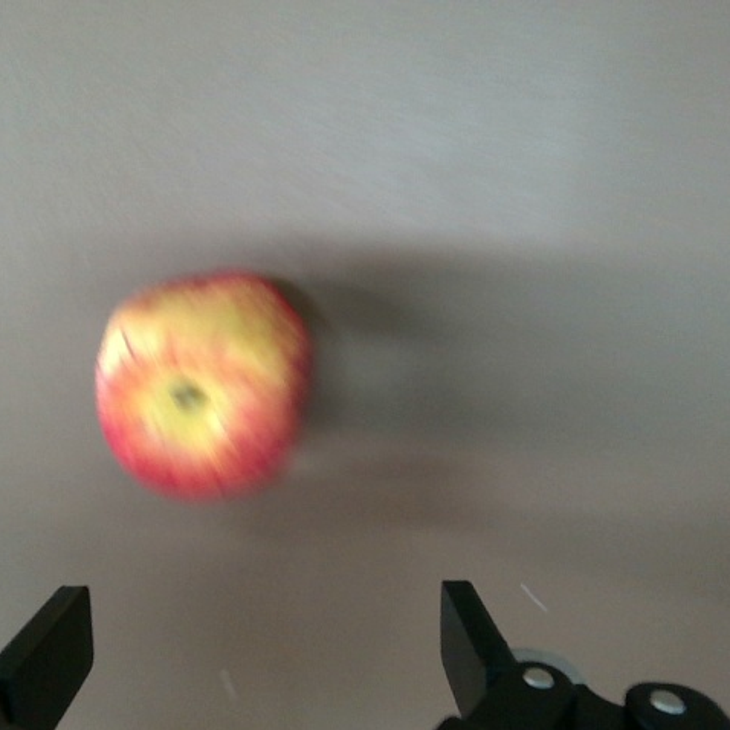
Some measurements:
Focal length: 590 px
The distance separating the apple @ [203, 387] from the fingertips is 6.1 cm.
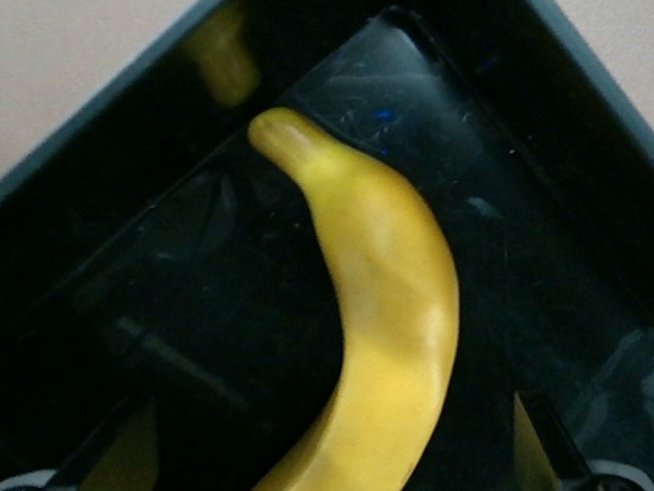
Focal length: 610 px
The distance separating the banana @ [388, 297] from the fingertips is 3.6 cm.
